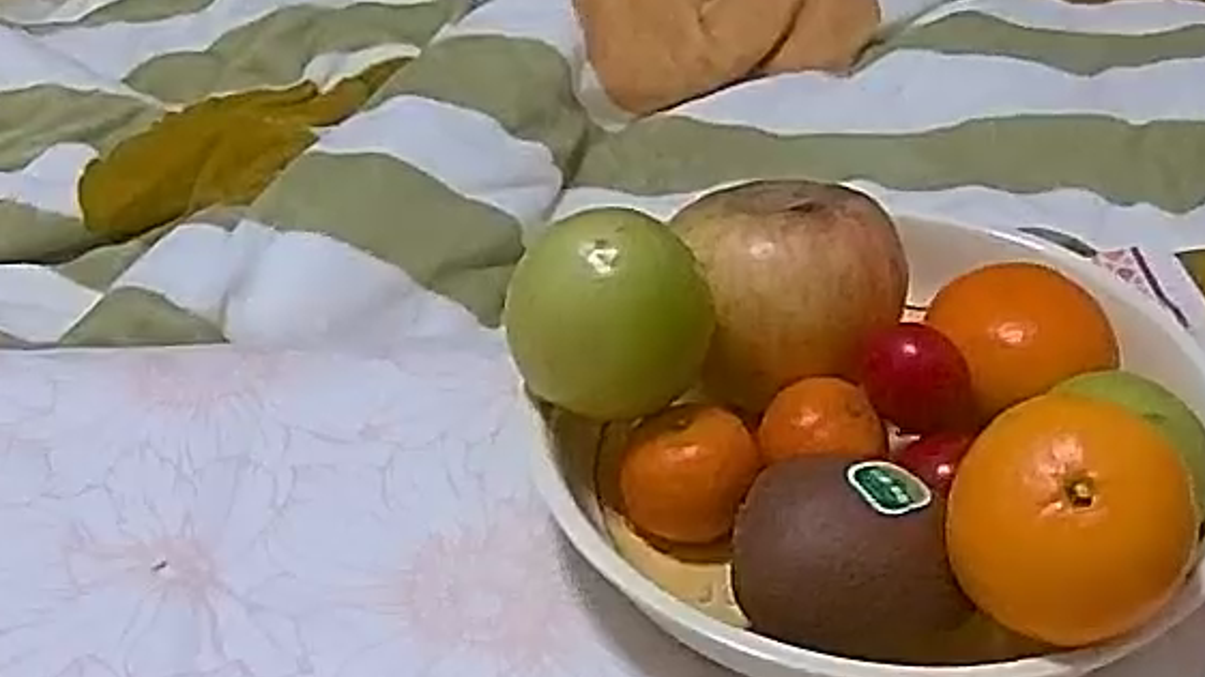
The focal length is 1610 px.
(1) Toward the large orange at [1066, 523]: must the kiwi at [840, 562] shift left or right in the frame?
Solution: right
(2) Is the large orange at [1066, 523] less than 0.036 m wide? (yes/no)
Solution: no
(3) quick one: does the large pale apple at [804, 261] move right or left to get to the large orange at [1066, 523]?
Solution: right
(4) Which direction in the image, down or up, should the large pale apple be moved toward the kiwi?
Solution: down
